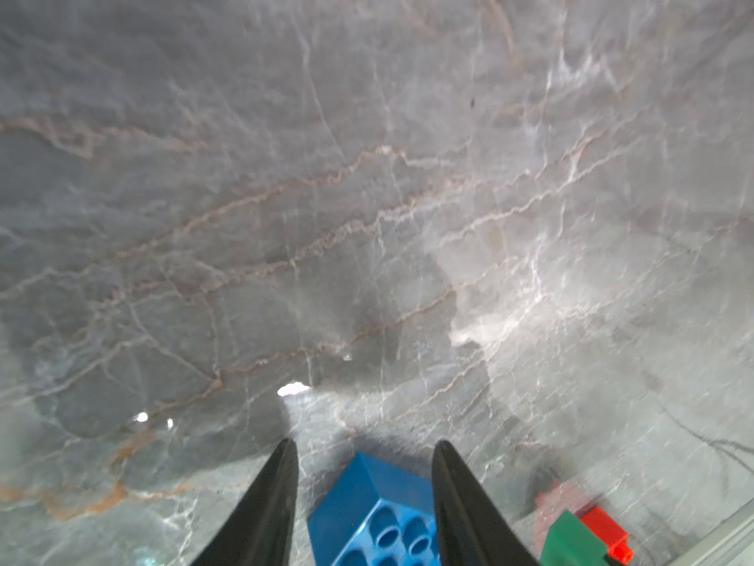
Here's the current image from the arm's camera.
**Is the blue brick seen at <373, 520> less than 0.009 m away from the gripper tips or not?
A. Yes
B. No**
B

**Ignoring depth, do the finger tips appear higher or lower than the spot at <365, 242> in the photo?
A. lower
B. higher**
A

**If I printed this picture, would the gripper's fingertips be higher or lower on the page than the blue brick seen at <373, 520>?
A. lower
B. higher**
B

